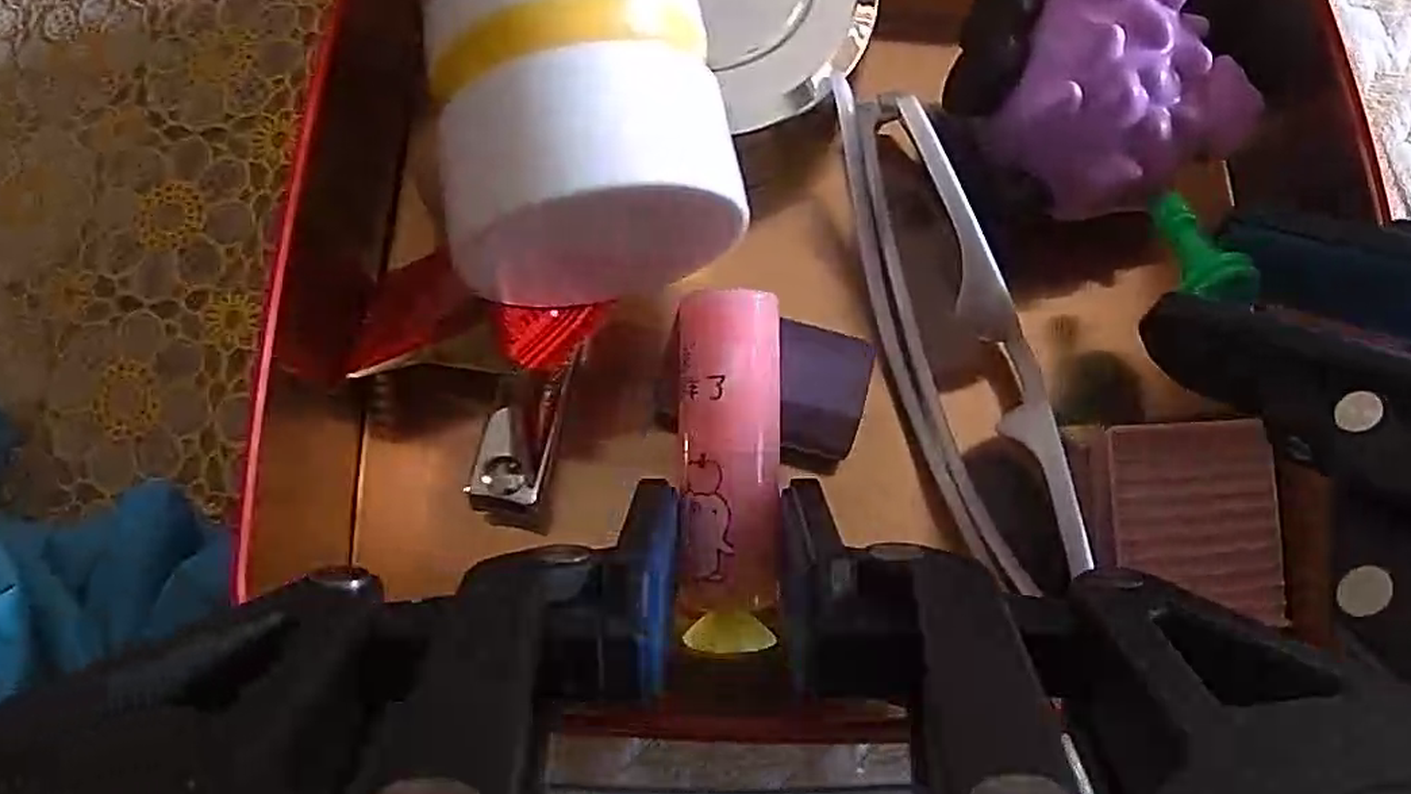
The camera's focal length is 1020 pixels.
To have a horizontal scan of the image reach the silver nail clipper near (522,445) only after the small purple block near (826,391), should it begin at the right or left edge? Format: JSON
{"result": "right"}
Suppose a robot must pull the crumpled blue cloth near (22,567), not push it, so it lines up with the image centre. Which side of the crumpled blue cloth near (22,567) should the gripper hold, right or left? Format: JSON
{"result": "right"}
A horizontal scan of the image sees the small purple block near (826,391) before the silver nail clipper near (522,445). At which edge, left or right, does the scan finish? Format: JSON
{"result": "left"}
